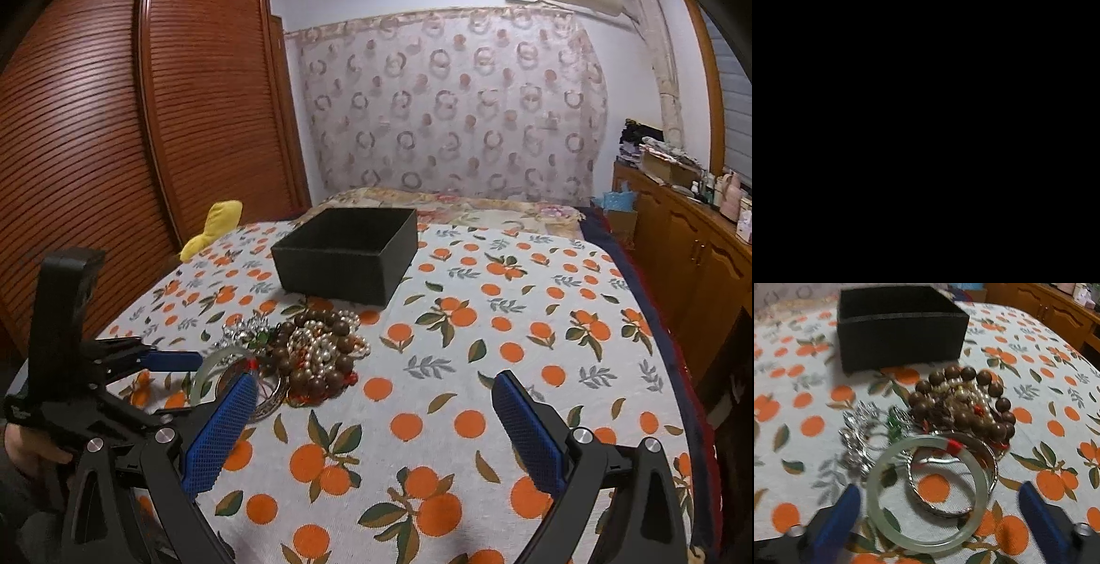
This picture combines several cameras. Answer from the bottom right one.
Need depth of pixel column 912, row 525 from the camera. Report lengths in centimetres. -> around 12.1 centimetres
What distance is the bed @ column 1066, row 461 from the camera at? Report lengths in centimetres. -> around 16.4 centimetres
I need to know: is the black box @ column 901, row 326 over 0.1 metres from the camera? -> yes
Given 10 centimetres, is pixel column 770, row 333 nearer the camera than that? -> no
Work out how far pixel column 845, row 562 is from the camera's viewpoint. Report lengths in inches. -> around 4.0 inches
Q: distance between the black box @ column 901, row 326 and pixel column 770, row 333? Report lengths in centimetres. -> around 24.8 centimetres
